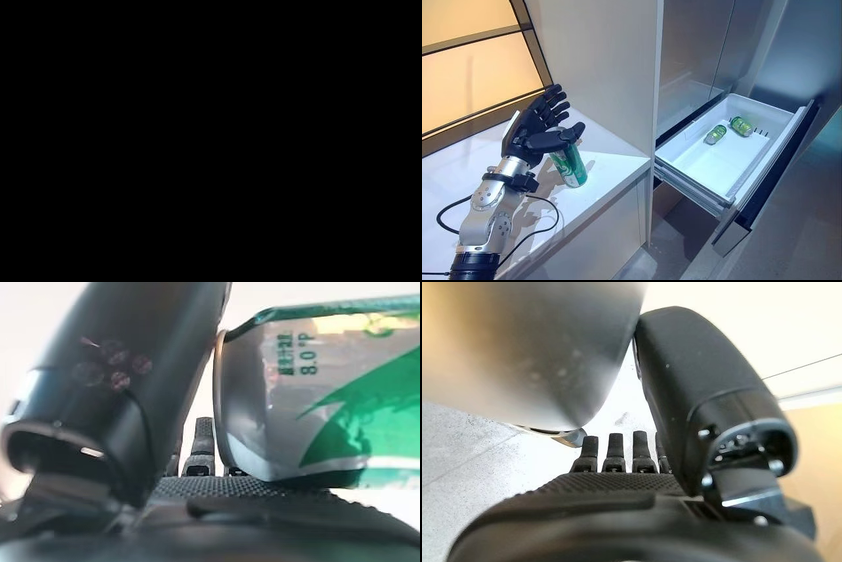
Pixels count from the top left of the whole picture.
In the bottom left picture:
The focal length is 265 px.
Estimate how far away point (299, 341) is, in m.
0.075
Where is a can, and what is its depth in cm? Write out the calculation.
Position in the image: (367, 396)
Edges: (360, 300), (360, 487)
Size in the image = 487 − 300 = 187 px
Actual size ≈ 5.3 cm
Distance = focal length × actual size ÷ size in the image = 265 × 5.3 ÷ 187 = 7.5 cm
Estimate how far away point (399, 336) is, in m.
0.069
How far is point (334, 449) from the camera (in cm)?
7.4
